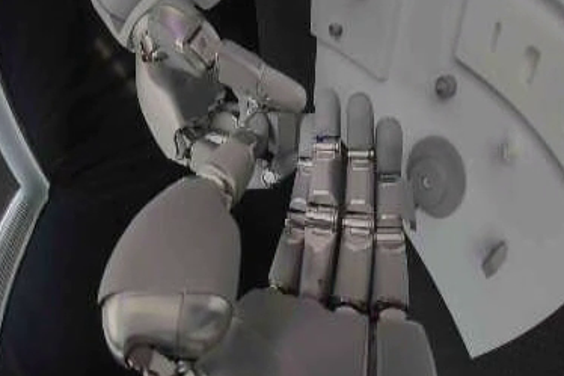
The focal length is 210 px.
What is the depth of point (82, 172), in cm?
118.0
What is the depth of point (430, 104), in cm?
13.8
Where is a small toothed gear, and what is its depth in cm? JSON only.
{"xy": [436, 178], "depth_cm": 13.6}
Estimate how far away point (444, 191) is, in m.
0.130
